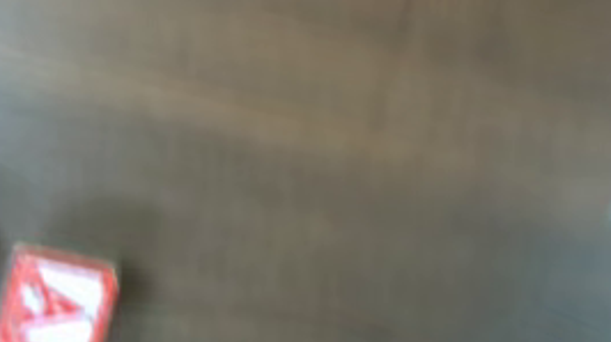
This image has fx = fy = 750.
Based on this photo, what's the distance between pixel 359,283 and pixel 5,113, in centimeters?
13.6
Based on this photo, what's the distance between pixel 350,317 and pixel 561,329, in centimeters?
8.7
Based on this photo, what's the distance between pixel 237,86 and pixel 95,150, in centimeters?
5.3
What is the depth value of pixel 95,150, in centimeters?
25.6
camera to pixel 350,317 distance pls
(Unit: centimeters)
27.6
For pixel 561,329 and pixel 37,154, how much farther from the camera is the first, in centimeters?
4.2
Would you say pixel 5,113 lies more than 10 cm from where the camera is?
yes
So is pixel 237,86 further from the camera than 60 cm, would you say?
no
